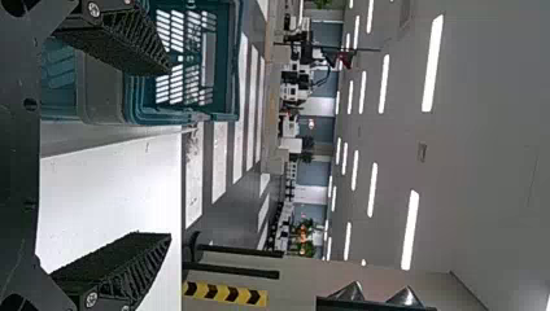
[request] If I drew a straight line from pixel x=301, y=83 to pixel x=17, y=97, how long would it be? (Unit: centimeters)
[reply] approx 953.5 cm
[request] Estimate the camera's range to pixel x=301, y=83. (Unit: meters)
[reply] I'd say 9.314 m.
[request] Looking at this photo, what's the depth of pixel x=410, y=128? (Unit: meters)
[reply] Somewhere near 4.481 m.
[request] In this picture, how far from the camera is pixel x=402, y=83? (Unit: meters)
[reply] About 5.026 m.
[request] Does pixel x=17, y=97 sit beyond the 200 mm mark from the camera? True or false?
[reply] False
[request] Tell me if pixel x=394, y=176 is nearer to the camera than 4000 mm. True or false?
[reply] False
